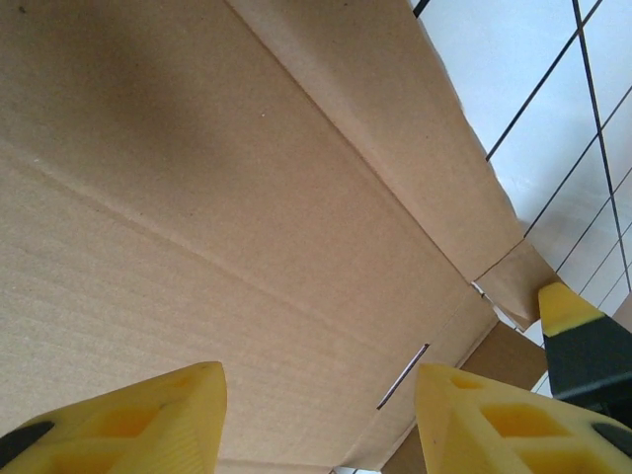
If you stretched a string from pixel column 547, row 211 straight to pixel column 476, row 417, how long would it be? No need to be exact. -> 278 mm
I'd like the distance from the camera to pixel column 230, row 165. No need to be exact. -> 138 mm
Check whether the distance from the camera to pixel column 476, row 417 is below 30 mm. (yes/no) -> no
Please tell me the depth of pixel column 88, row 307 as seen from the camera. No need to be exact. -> 131 mm
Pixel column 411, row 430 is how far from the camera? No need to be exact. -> 327 mm
